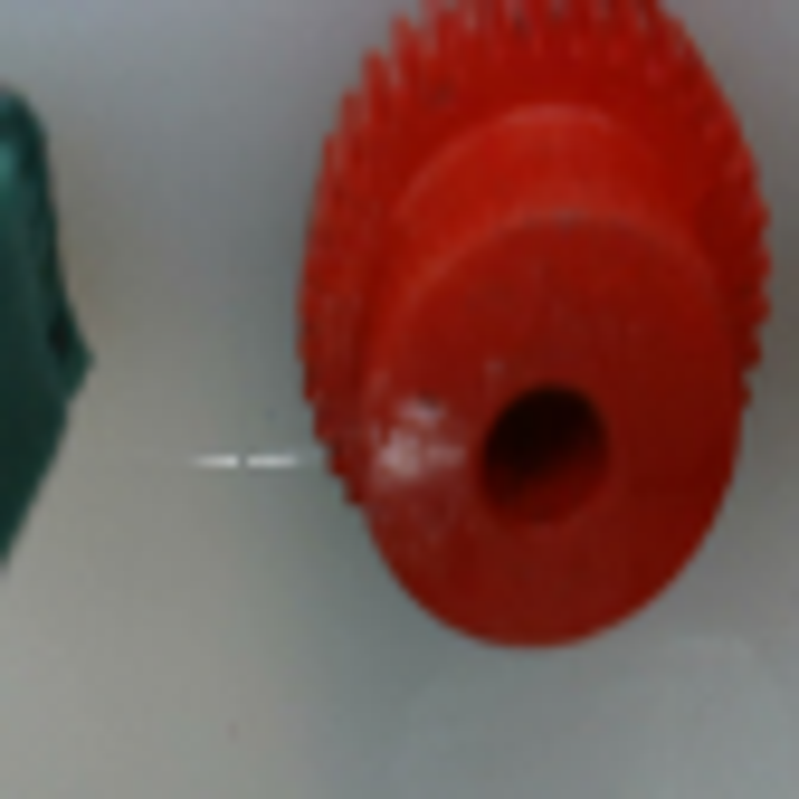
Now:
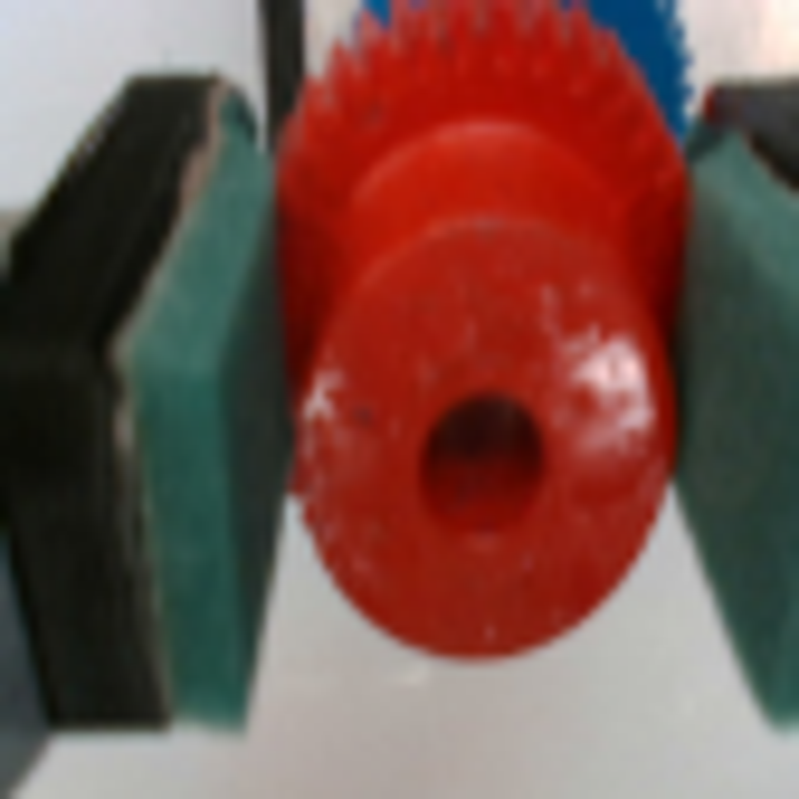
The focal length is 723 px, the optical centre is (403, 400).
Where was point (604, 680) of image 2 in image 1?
out of view
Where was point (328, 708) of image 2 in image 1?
out of view
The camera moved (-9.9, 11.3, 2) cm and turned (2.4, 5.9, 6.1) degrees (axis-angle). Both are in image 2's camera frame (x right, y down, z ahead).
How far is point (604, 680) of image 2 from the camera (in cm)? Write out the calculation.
Same point in image 1: out of view, so can't triangulate
Depth ≈ 32.1 cm
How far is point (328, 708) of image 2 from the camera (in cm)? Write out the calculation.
Same point in image 1: out of view, so can't triangulate
Depth ≈ 32.0 cm
